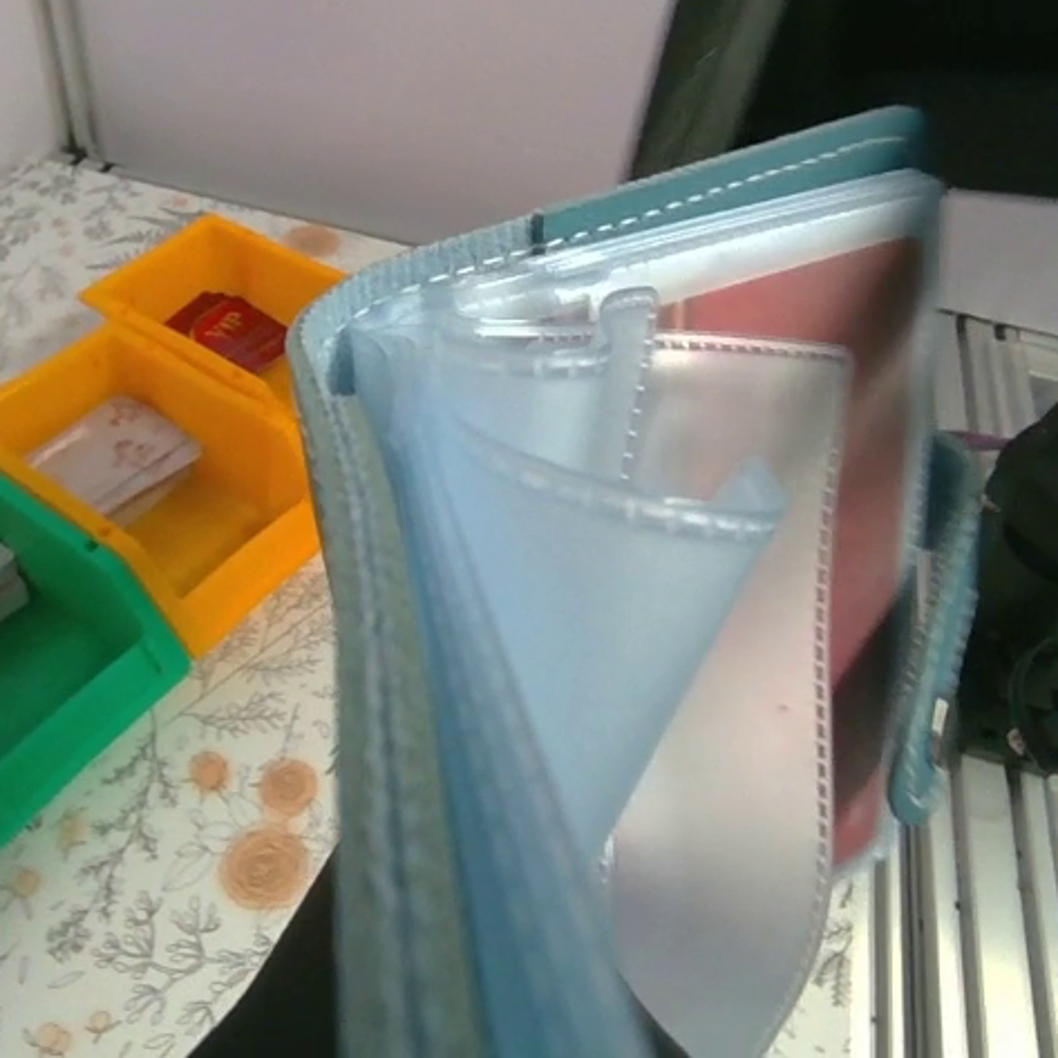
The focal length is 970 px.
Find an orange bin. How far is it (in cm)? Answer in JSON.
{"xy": [240, 499], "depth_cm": 56.8}
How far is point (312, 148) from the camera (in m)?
0.82
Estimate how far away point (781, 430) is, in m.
0.10
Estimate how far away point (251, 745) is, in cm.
47.9
